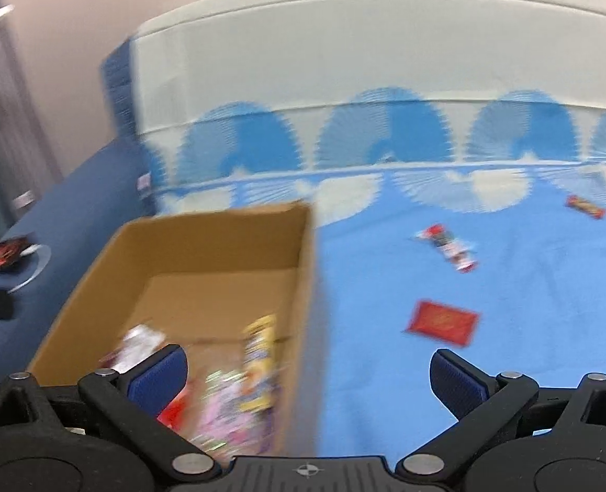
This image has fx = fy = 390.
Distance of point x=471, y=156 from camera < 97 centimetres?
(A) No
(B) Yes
B

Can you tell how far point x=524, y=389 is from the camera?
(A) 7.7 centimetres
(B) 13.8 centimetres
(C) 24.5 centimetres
A

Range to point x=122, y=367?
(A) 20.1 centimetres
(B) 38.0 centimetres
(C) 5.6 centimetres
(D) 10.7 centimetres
B

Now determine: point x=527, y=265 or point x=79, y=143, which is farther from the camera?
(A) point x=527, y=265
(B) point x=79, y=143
B

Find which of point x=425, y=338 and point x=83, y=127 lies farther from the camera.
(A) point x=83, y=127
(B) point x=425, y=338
A

